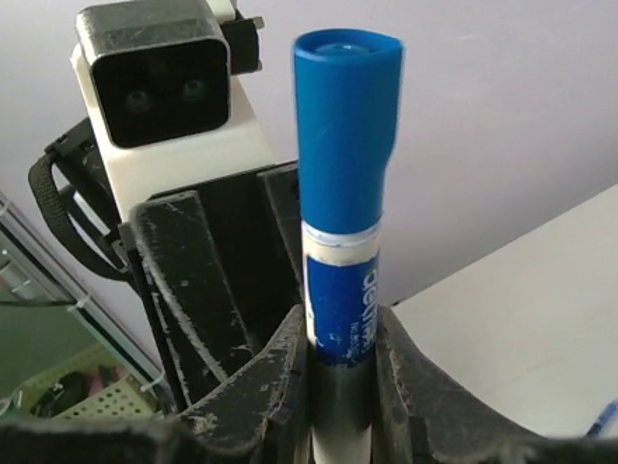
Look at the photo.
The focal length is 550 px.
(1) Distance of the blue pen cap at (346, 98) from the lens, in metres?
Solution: Estimated at 0.082 m.
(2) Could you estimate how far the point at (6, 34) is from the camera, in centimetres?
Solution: 63.2 cm or so.
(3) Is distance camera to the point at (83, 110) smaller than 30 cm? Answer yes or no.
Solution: No.
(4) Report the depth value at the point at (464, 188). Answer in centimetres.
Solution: It's about 79.7 cm away.
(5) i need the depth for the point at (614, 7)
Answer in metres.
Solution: Approximately 0.708 m.
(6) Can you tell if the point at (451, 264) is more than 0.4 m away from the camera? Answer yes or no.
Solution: Yes.
